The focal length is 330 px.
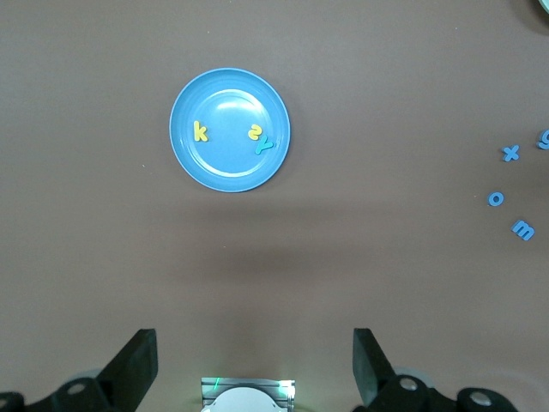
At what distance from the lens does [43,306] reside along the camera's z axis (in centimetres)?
65.4

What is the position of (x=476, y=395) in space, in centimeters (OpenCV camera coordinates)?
(5.8, 5.4, 9.6)

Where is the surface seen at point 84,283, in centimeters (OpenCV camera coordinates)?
(-37.4, 14.3, 63.9)

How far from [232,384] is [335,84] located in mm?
617

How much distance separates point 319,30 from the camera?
523 mm

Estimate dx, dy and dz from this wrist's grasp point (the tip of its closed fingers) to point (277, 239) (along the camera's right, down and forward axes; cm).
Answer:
(1.1, -0.7, 44.5)

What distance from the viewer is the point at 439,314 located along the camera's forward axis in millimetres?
640

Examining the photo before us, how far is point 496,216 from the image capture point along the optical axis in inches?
23.23

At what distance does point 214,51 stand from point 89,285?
1.617ft

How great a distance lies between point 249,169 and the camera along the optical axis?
0.573 meters

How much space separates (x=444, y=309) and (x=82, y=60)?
0.783m

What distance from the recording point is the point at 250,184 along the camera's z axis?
567 millimetres

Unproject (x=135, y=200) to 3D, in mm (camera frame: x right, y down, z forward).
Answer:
(-254, -17, 597)

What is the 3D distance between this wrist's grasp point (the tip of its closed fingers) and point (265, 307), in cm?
49.6

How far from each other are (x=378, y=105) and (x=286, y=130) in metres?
0.159

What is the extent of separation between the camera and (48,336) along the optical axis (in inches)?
26.38

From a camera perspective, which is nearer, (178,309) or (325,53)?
(325,53)

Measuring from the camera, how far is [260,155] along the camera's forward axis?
566mm

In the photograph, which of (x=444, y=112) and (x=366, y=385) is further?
(x=444, y=112)

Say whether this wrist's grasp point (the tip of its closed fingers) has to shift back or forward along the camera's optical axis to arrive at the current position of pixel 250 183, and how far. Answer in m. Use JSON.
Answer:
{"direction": "forward", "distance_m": 0.403}

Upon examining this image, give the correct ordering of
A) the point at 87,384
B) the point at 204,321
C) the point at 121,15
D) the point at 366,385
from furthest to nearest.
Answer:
the point at 204,321
the point at 121,15
the point at 366,385
the point at 87,384

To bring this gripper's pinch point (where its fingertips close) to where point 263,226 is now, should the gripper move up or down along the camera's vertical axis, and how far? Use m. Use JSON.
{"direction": "up", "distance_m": 0.033}

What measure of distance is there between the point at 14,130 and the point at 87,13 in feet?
0.777

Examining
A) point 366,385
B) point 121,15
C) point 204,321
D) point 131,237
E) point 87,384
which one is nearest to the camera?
point 87,384

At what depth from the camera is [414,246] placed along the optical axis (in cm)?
60.7

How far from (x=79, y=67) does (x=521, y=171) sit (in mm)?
768

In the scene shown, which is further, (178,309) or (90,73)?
(178,309)
